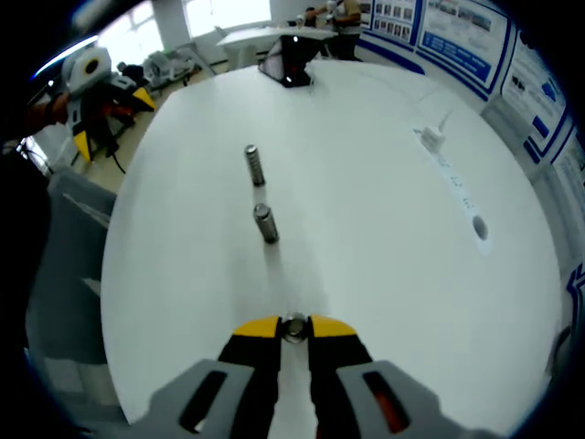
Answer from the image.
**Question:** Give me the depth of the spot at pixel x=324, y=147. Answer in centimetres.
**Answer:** 25.7 cm.

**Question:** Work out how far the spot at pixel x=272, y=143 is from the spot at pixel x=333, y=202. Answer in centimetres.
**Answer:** 13.3 cm.

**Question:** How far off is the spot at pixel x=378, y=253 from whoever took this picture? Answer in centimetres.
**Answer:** 18.7 cm.

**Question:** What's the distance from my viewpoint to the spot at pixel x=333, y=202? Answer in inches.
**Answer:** 8.5 in.

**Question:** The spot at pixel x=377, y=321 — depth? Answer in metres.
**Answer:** 0.156 m.

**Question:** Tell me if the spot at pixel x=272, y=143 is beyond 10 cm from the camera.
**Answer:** Yep.

